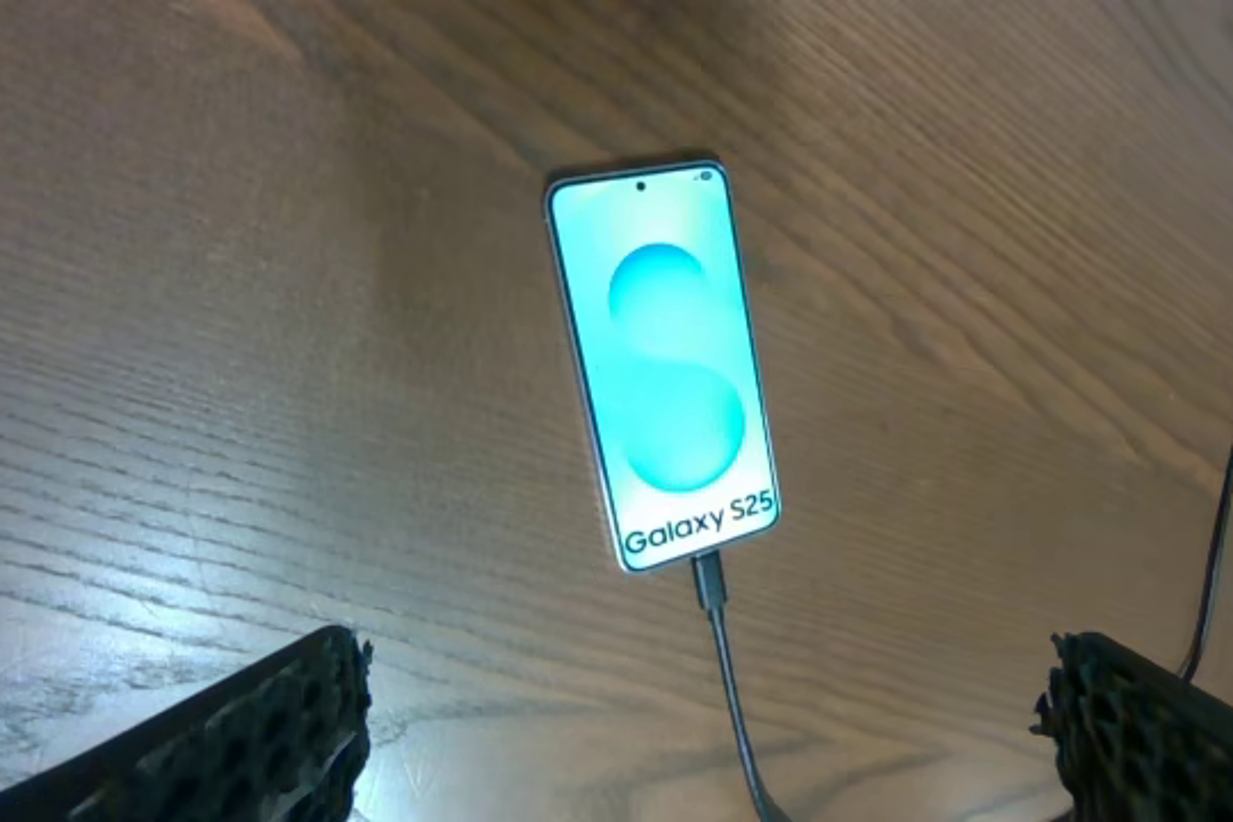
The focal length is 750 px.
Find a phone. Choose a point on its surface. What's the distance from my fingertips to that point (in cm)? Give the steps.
Where the fingertips would meet: pixel (699, 675), depth ~ 9.5 cm
Phone: pixel (647, 259), depth ~ 26.7 cm
Ahead = object depth - fingertip depth = 26.7 - 9.5 = 17.2 cm
Right of the fingertips ~ -2.0 cm
Down from the fingertips ~ -8.9 cm
Total distance = sqrt(ahead**2 + right**2 + down**2) = sqrt(17.2**2 + (-2.0)**2 + (-8.9)**2) = 19.5 cm
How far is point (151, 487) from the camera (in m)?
0.218
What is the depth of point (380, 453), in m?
0.244
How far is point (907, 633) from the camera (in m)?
0.354
